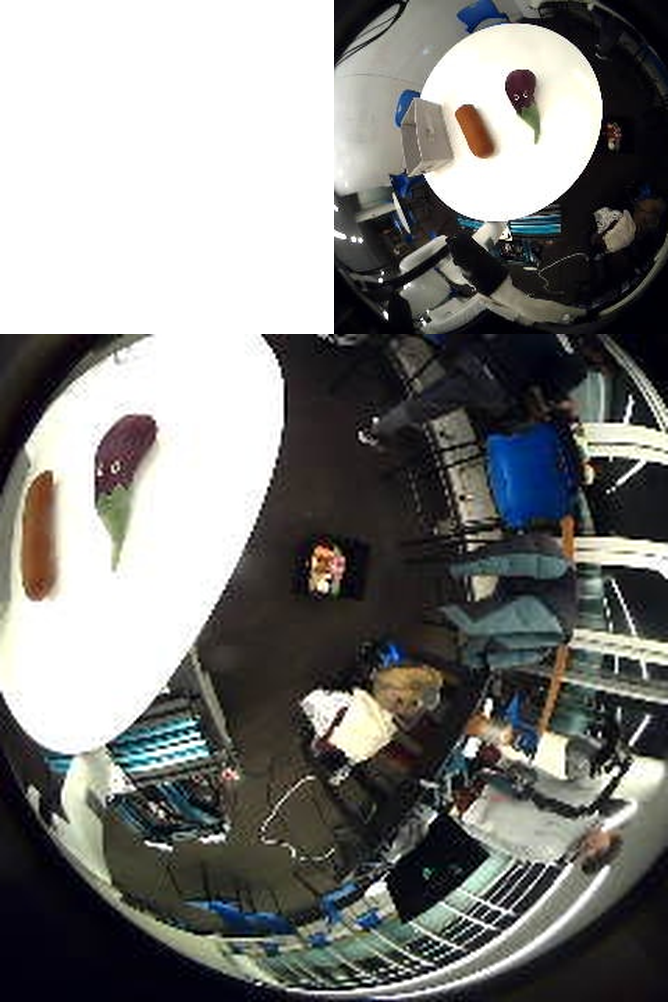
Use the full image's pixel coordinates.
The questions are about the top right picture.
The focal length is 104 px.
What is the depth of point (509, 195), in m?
0.367
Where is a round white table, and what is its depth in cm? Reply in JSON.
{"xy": [508, 195], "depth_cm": 36.9}
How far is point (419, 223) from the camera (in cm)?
276.6
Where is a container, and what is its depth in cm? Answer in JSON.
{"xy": [426, 137], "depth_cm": 36.9}
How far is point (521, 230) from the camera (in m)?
0.432
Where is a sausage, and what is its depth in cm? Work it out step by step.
Location: (475, 130)
Edge pixels: (465, 136), (485, 126)
Span in pixels = √((485 - 465)² + (136 - 126)²) = 22 px
True span ≈ 7.3 cm
Distance from the camera = focal length · true span / span in pixels = 104 · 7.3 / 22 = 34.5 cm
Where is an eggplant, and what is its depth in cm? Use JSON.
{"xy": [522, 96], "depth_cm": 24.6}
